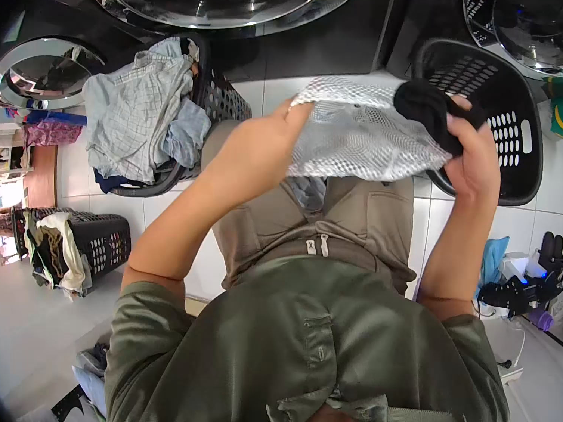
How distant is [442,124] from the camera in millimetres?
162

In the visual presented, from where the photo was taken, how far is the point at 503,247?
1.840 feet

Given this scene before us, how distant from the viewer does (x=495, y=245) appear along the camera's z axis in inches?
22.40

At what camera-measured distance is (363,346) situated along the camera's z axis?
174 millimetres

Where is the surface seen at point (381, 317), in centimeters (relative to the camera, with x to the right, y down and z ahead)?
(9.9, 10.7, 19.8)

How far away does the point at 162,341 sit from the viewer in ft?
0.564

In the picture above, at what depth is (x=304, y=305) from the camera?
241mm

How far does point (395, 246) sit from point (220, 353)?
1.103 feet

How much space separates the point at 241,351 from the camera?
0.180 meters

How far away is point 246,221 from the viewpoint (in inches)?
15.48

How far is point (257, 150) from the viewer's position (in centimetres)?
20.5

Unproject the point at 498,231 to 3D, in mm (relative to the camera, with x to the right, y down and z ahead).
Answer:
(796, 65, 565)

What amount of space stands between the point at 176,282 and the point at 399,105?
322mm

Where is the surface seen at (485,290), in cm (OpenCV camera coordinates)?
(77.1, 29.8, 57.8)
